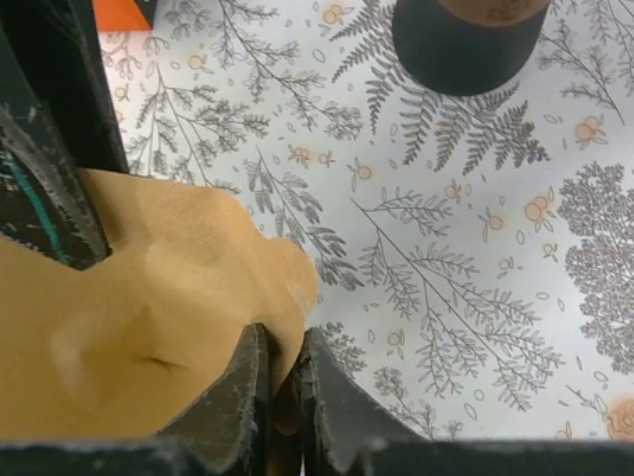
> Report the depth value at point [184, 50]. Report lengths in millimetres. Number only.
369
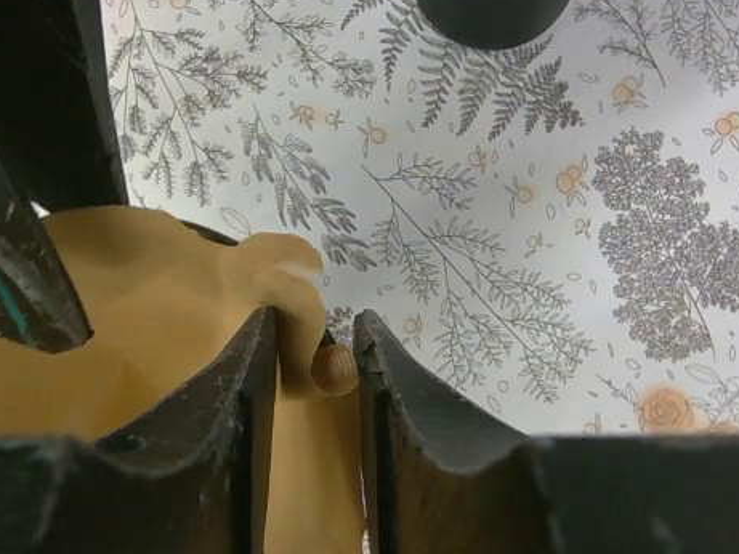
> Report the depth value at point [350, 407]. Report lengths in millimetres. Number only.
150
